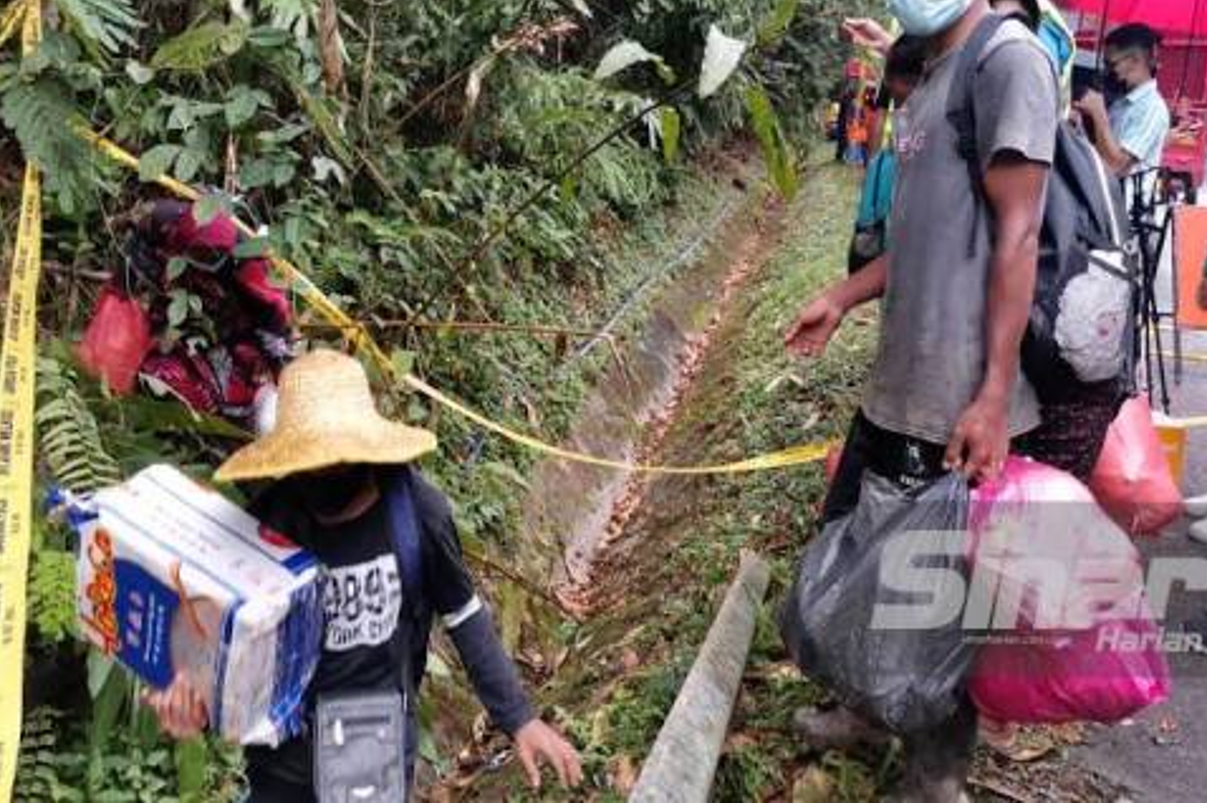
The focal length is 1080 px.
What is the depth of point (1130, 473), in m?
2.764
